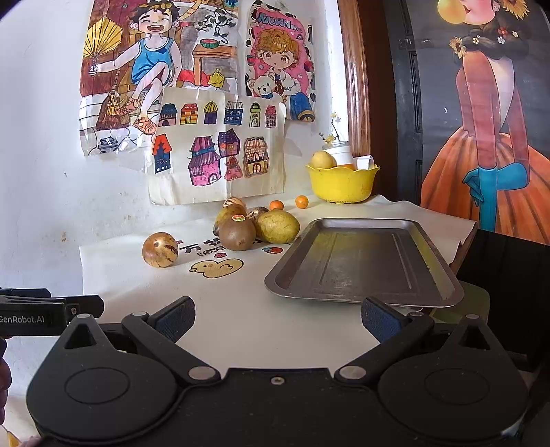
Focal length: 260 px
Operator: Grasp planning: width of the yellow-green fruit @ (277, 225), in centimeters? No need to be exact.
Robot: ~7 centimeters
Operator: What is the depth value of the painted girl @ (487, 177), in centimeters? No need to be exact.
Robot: ~63 centimeters
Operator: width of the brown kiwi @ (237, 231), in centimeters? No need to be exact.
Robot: ~6 centimeters
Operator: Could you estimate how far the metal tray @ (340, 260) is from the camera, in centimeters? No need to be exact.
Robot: ~34 centimeters
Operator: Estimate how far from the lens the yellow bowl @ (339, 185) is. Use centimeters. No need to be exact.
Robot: ~63 centimeters
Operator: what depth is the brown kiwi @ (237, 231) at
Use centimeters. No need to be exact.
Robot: ~37 centimeters
